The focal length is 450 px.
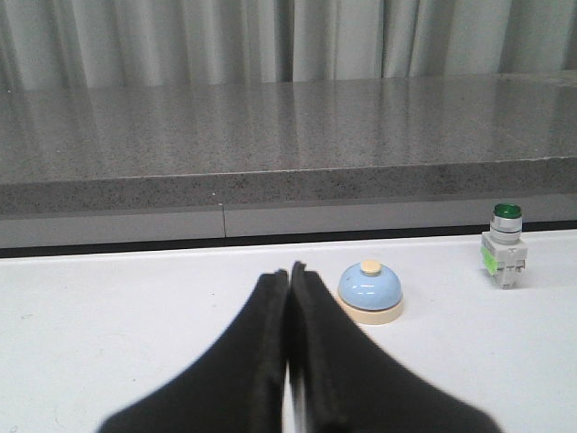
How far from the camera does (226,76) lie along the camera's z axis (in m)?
1.07

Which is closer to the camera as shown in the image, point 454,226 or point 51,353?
point 51,353

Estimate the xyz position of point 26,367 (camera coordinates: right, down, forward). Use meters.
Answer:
(-0.219, 0.126, 0.383)

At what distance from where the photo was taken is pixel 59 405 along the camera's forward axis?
34.7cm

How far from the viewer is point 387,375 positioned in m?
0.07

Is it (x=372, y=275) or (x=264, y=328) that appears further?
(x=372, y=275)

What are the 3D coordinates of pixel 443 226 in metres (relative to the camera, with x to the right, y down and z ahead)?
(0.192, 0.012, 0.560)

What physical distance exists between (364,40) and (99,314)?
0.85 m

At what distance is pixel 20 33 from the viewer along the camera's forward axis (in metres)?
1.01

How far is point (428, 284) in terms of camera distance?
1.530ft

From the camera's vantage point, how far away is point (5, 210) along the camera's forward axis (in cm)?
51.5

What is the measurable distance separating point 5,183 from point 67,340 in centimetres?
20.9

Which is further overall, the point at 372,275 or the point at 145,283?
the point at 145,283

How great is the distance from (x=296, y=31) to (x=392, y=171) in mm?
636

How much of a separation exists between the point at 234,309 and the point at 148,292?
3.90 inches

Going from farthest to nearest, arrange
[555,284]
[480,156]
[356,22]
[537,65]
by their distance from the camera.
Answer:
[537,65], [356,22], [480,156], [555,284]

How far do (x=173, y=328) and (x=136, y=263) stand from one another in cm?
13.6

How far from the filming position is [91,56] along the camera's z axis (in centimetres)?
104.9

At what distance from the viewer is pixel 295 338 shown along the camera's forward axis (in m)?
0.10

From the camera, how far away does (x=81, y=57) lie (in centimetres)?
104.3

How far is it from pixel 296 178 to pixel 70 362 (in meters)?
0.28

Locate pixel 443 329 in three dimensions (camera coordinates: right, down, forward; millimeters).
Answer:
(138, 100, 406)

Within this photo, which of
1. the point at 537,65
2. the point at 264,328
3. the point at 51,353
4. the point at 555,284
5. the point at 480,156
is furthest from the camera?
the point at 537,65
